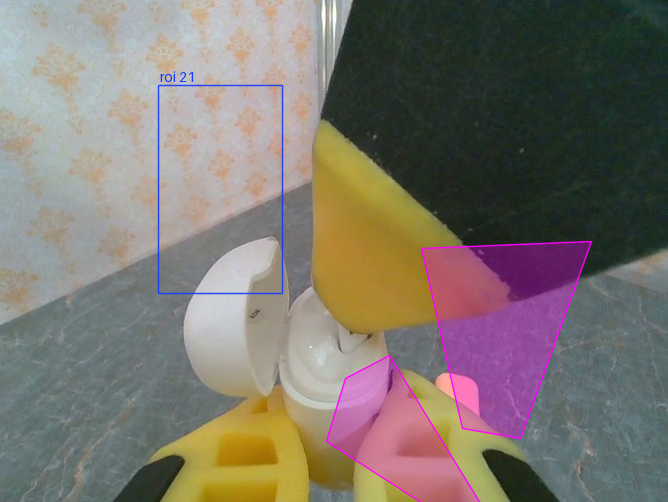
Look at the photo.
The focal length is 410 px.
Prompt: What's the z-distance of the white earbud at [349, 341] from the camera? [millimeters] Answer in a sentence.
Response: Looking through the camera, the white earbud at [349, 341] is about 76 mm away.

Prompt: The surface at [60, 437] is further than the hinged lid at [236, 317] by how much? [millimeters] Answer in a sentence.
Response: The front-to-back separation from the hinged lid at [236, 317] back to the surface at [60, 437] is 326 mm.

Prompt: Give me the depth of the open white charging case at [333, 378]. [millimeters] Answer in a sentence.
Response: The z-distance from the camera to the open white charging case at [333, 378] is 71 mm.

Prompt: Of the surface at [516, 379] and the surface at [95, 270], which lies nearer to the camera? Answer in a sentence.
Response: In the comparison between the surface at [516, 379] and the surface at [95, 270], the closer to the camera is the surface at [516, 379].

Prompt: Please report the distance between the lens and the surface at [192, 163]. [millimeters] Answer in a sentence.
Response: The surface at [192, 163] lies at roughly 685 mm from the camera.

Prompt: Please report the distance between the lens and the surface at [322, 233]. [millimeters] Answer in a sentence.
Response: From the viewpoint of this photo, the surface at [322, 233] is 63 mm away.

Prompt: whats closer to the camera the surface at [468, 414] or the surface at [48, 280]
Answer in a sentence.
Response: Checking the surface at [468, 414] against the surface at [48, 280], the one with less depth is the surface at [468, 414].

